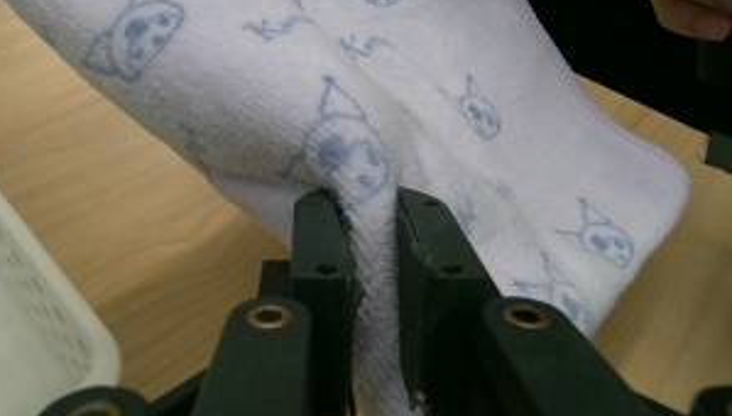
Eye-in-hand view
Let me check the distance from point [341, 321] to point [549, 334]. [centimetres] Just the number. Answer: 2.8
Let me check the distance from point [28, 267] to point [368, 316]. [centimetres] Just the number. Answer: 13.0
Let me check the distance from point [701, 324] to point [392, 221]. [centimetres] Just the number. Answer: 25.9
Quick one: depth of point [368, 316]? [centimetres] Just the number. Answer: 9.8
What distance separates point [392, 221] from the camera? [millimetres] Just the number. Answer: 103
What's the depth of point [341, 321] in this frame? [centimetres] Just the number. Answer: 7.9
